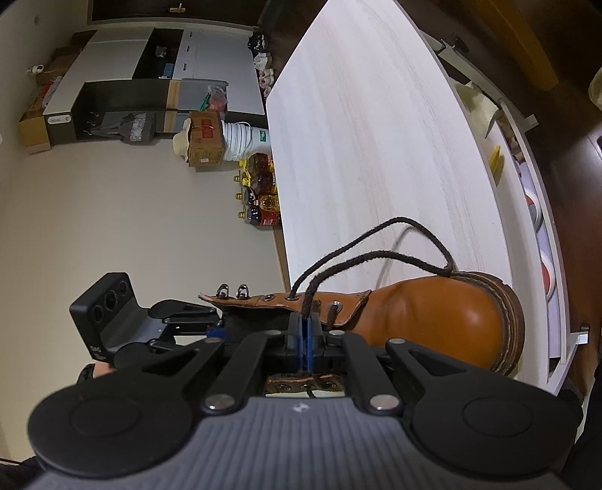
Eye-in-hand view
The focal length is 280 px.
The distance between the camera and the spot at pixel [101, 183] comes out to one hundred sixty-one centimetres.
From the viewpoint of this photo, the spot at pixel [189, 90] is one hundred eighty-six centimetres away.
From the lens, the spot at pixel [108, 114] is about one hundred seventy centimetres away.
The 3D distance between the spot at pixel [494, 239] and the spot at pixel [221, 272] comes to one hundred seventy-four centimetres.
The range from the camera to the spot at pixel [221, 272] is one hundred seventy-eight centimetres.
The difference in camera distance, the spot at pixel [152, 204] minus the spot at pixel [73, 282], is forty centimetres.
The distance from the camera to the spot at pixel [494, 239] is eighteen centimetres.
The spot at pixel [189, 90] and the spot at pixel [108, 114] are seventy-four centimetres apart.
